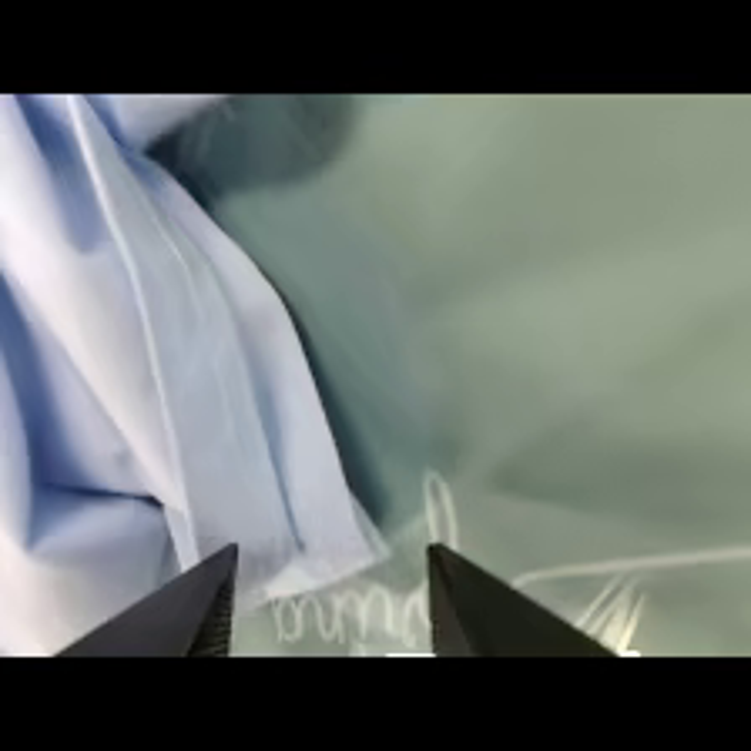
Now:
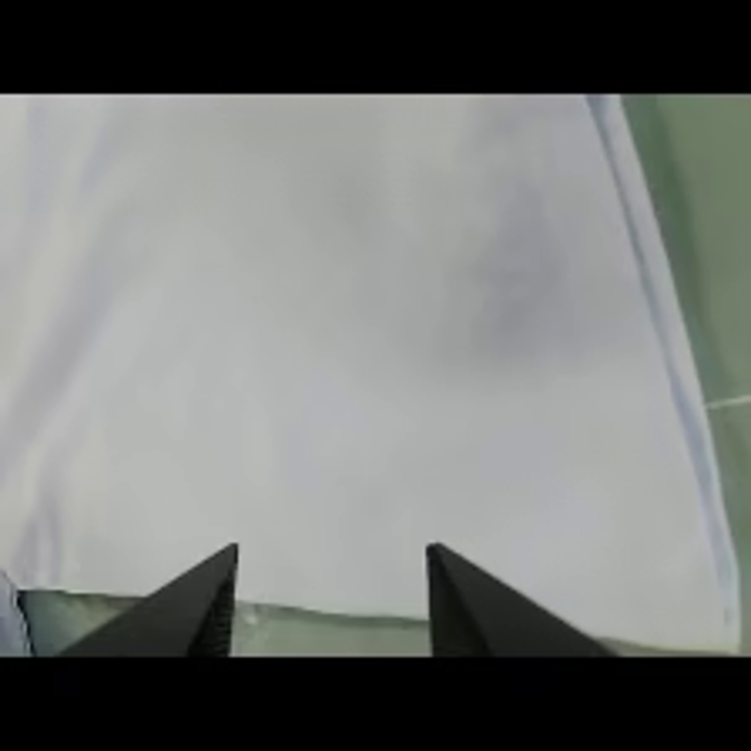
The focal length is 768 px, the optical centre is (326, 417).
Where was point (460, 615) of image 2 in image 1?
on the gripper
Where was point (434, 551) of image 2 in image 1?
on the gripper
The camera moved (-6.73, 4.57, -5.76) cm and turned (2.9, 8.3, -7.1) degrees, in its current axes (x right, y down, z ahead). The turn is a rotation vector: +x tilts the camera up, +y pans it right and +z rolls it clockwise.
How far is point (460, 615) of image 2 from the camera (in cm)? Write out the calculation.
In image 1: it moves with the camera, so can't triangulate
Depth by eye ≈ 16.3 cm
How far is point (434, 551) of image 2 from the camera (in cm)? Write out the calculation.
In image 1: it moves with the camera, so can't triangulate
Depth by eye ≈ 19.1 cm
